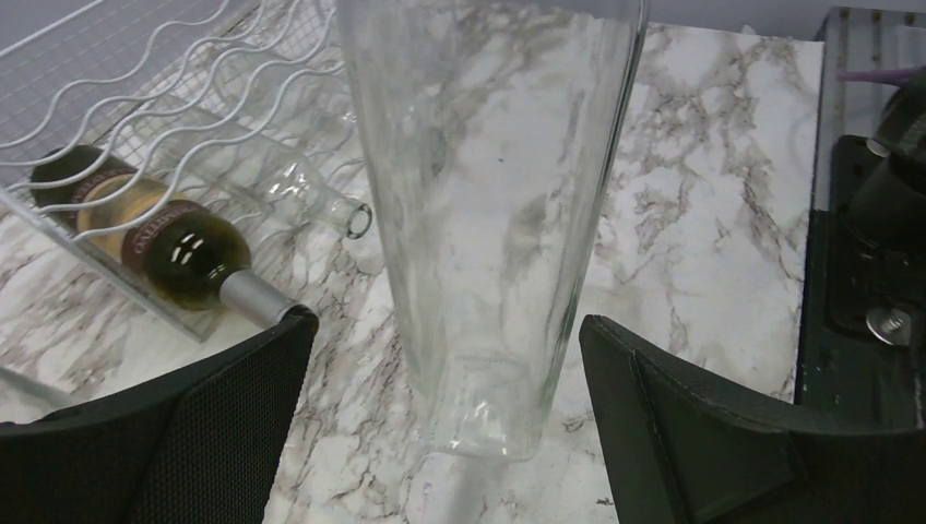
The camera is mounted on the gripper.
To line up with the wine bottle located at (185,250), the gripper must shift left.
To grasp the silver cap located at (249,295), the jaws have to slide left.
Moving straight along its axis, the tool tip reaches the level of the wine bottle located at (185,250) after 14.1 centimetres.
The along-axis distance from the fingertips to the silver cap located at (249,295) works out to 10.9 centimetres.
